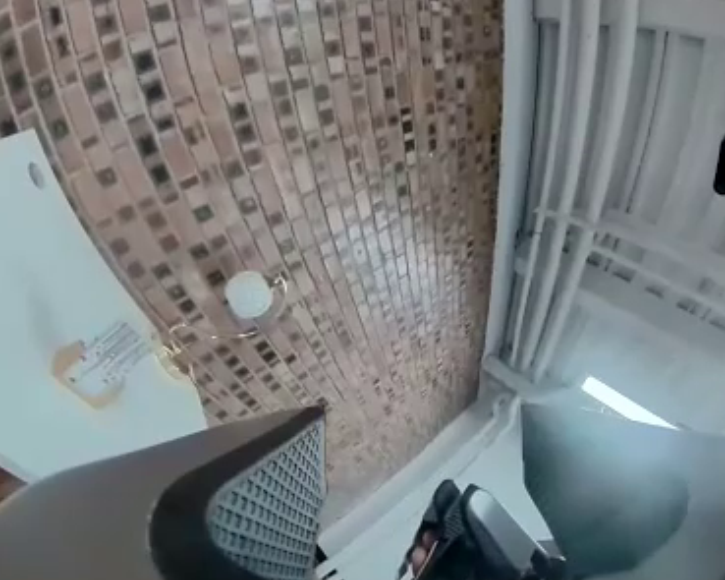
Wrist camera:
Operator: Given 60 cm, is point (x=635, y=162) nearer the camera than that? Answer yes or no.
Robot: No
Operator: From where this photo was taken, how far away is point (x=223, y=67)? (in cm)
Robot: Point (x=223, y=67) lies at roughly 60.2 cm from the camera.
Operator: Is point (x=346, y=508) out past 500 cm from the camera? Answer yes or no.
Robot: No
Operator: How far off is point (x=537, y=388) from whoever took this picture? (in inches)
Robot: Point (x=537, y=388) appears at a camera distance of 91.5 in.
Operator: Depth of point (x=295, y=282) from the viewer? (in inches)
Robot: Seen from the camera, point (x=295, y=282) lies at a depth of 41.8 in.
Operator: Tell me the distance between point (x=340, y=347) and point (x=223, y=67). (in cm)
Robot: Going straight from point (x=340, y=347) to point (x=223, y=67) covers 113.5 cm.
